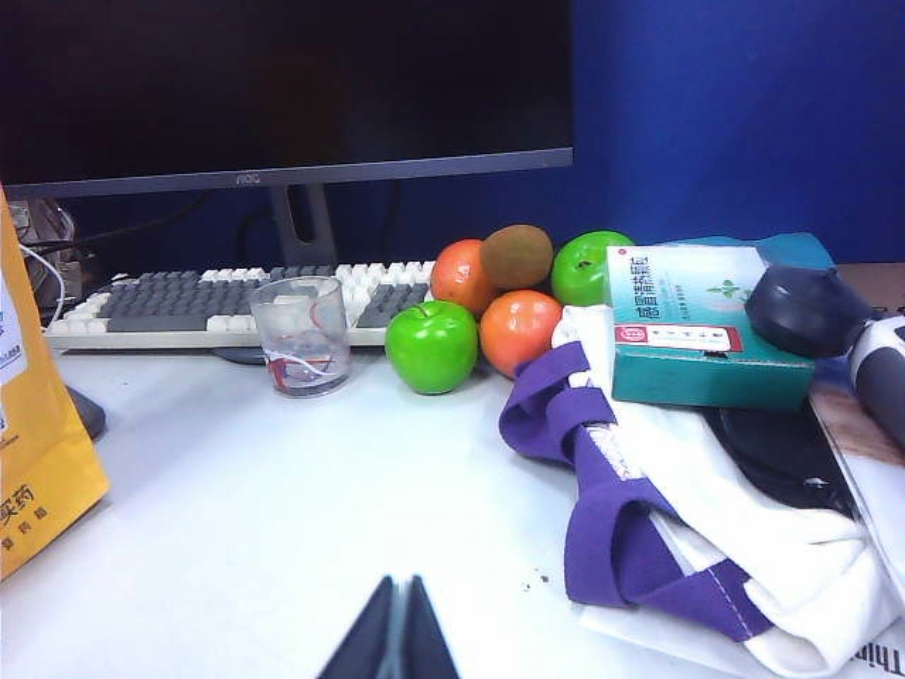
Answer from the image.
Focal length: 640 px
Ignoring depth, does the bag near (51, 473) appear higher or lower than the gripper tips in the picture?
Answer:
In the picture, the bag near (51, 473) appears higher than the gripper tips.
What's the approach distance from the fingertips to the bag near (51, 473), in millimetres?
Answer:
Roughly 241 mm.
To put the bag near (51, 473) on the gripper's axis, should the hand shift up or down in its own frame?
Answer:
It's down in the gripper's frame.
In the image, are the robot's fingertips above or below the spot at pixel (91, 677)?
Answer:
The robot's fingertips appear above the spot at pixel (91, 677) in the image.
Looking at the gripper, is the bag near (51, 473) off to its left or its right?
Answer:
It's left for the bag near (51, 473).
